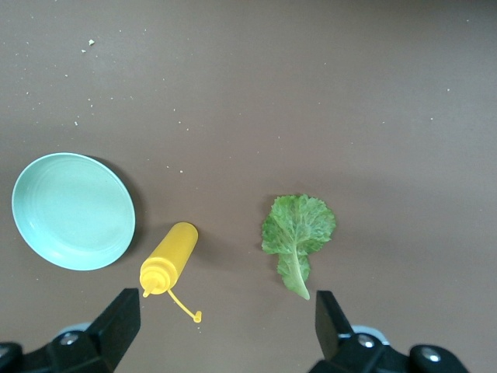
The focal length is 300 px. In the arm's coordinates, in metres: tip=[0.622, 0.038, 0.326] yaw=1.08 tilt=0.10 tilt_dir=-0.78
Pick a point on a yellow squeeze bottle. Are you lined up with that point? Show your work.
Yellow squeeze bottle: pixel (161, 270)
Spot straight below the gripper: (247, 182)
Gap right in the image ≈ -0.097 m
Gap up in the image ≈ -0.073 m
Image right, in the arm's axes = (cos(yaw), sin(yaw)) = (cos(1.08), sin(1.08)) = (0.471, 0.882)
Image up, in the arm's axes = (-sin(yaw), cos(yaw)) = (-0.882, 0.471)
Move = gap right * image right + gap up * image up = -0.097 * (0.471, 0.882) + (-0.073) * (-0.882, 0.471) = (0.019, -0.120) m
New position = tip + move = (0.622, 0.038) + (0.019, -0.120) = (0.641, -0.082) m
Distance to move = sqrt(0.019^2 + (-0.120)^2) = 0.121 m
Lined up (within 0.02 m)? 0.121 >= 0.02, so no
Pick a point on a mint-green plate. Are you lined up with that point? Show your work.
Mint-green plate: pixel (73, 210)
Spot straight below the gripper: (247, 182)
Gap right in the image ≈ -0.290 m
Gap up in the image ≈ -0.046 m
Image right, in the arm's axes = (cos(yaw), sin(yaw)) = (cos(1.08), sin(1.08)) = (0.471, 0.882)
Image up, in the arm's axes = (-sin(yaw), cos(yaw)) = (-0.882, 0.471)
Move = gap right * image right + gap up * image up = -0.290 * (0.471, 0.882) + (-0.046) * (-0.882, 0.471) = (-0.096, -0.277) m
New position = tip + move = (0.622, 0.038) + (-0.096, -0.277) = (0.526, -0.239) m
Distance to move = sqrt((-0.096)^2 + (-0.277)^2) = 0.293 m
Lined up (within 0.02 m)? 0.293 >= 0.02, so no
